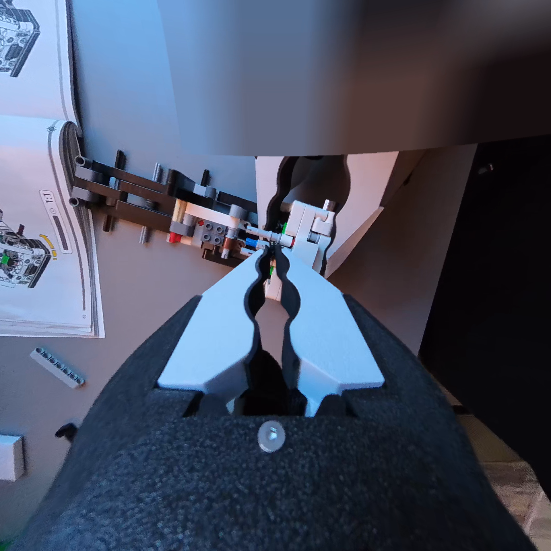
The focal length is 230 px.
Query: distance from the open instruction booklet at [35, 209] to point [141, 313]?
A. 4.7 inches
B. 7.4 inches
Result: A
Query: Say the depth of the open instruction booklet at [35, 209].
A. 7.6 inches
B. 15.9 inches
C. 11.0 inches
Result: A
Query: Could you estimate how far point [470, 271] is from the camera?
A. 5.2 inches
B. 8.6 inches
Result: B
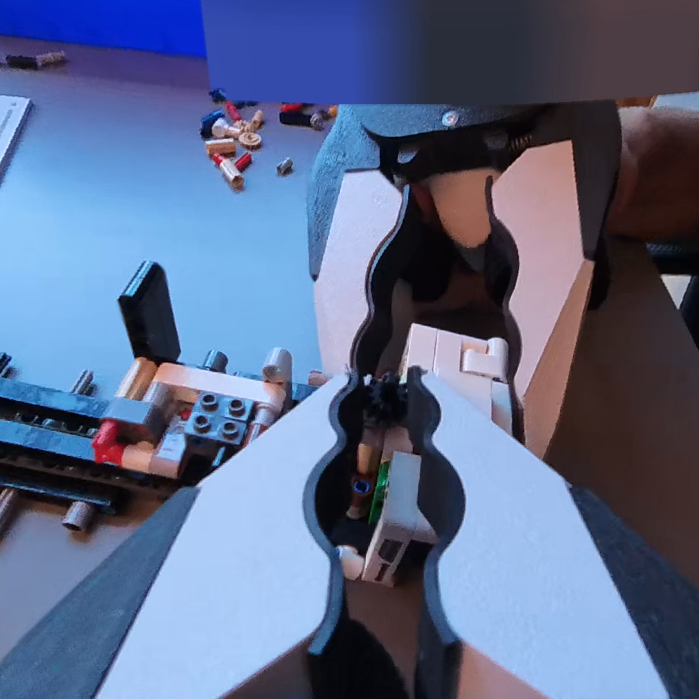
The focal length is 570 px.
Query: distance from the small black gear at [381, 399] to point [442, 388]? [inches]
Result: 1.3 inches
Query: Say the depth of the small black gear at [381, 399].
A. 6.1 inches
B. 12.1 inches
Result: A
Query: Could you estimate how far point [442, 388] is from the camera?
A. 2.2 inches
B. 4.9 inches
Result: B
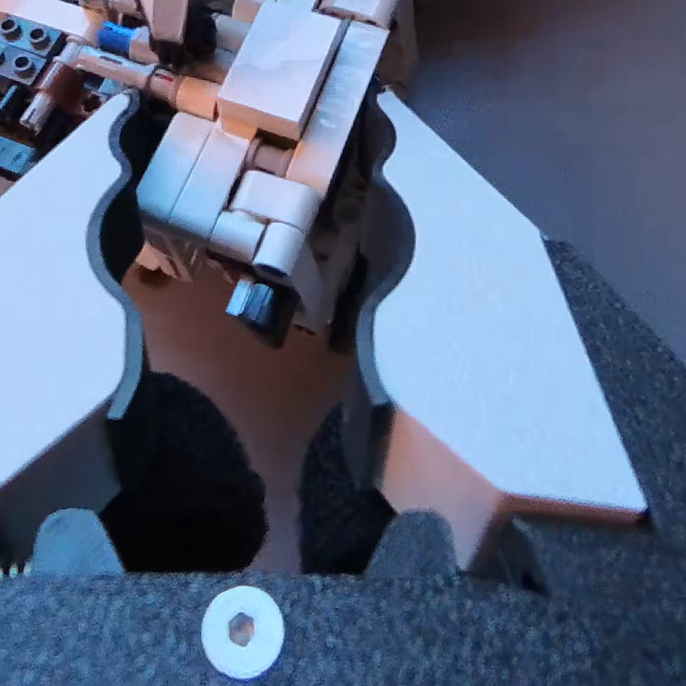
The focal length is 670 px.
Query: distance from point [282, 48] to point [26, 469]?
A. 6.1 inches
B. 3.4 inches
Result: B
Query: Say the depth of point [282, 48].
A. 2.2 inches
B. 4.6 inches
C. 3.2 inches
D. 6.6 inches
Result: B
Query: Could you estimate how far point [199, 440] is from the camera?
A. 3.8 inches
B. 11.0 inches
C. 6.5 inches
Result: C
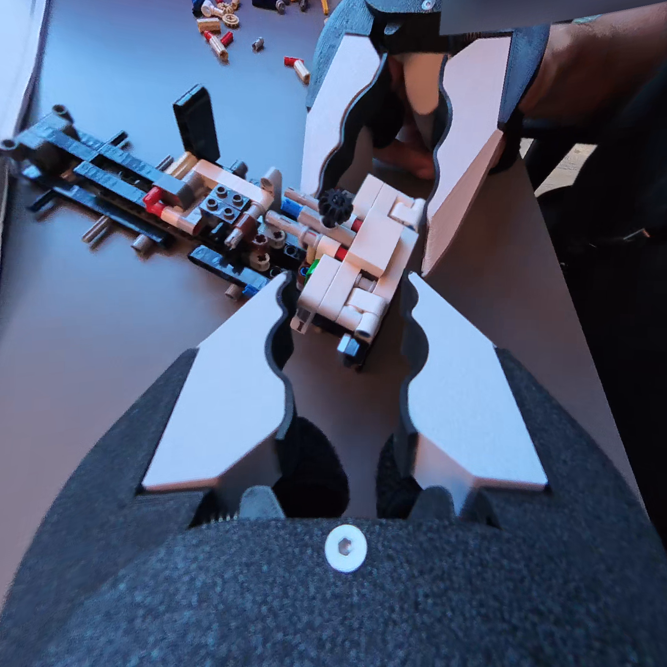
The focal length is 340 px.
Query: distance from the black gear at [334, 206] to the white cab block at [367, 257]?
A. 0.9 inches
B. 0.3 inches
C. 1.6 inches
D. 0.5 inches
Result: A
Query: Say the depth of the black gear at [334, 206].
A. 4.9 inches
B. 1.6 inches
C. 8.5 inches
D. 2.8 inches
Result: A
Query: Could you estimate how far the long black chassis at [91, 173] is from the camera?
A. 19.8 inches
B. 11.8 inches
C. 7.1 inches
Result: C
